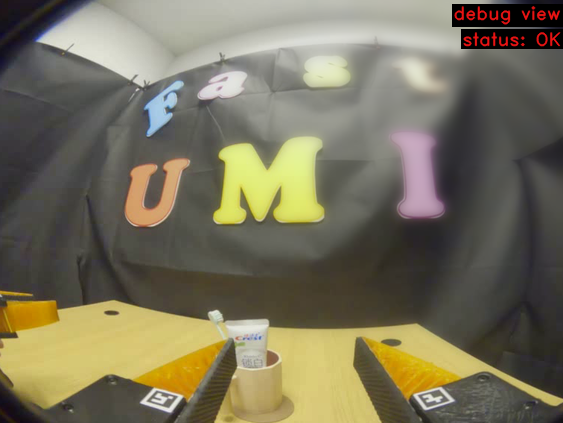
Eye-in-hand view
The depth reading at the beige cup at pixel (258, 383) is 0.22 meters.
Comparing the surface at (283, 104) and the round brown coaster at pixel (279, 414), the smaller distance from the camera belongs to the round brown coaster at pixel (279, 414).
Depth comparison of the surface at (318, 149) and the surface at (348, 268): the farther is the surface at (318, 149).
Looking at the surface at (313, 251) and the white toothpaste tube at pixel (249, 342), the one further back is the surface at (313, 251).
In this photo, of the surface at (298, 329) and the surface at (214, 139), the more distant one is the surface at (214, 139).
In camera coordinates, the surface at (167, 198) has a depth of 0.85 meters.
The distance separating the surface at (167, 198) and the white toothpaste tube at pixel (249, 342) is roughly 0.76 meters.
